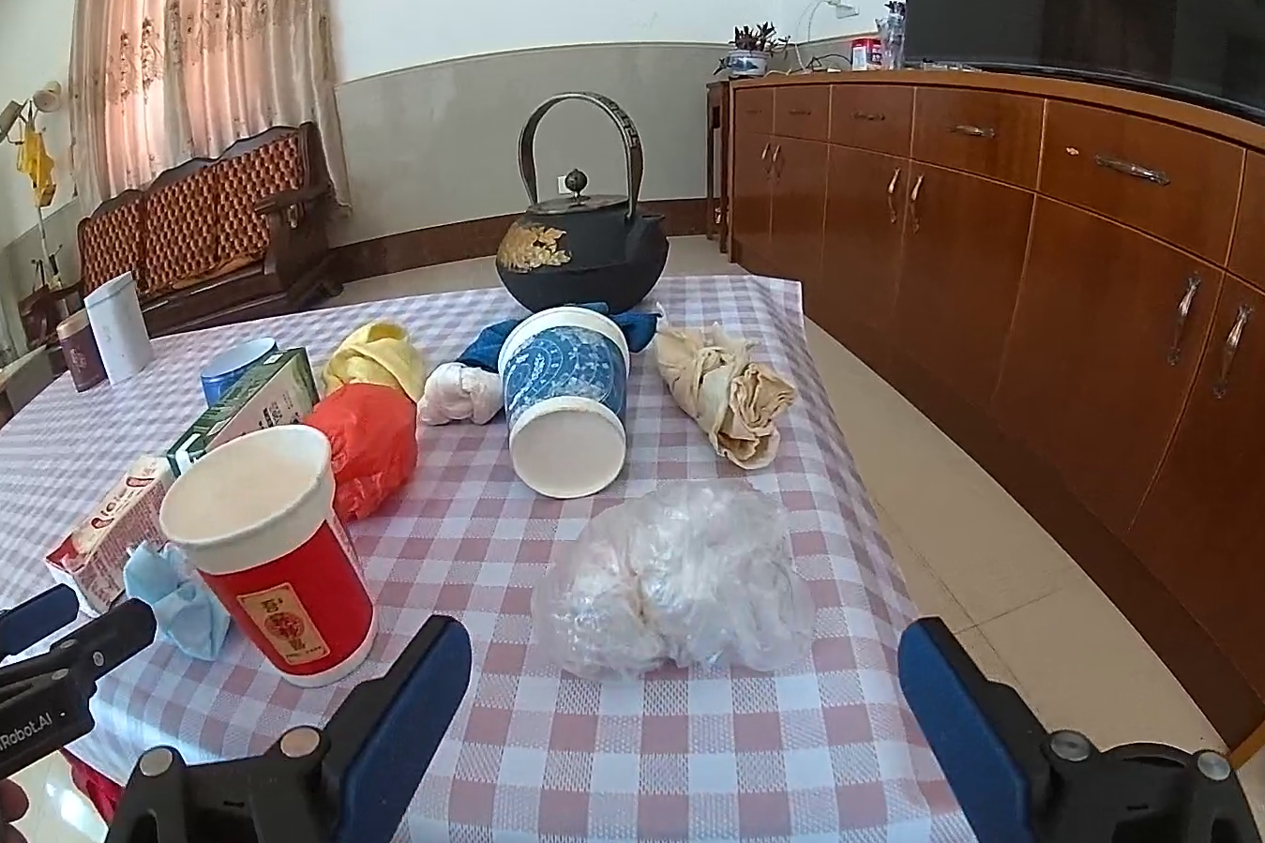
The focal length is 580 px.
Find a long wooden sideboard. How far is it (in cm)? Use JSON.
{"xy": [1163, 312], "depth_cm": 57.6}
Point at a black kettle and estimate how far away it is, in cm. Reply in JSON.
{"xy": [574, 248], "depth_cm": 41.4}
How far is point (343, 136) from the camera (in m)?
2.000
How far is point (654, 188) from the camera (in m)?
2.533
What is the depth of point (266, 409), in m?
0.283
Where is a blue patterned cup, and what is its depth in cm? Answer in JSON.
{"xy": [564, 368], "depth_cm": 26.1}
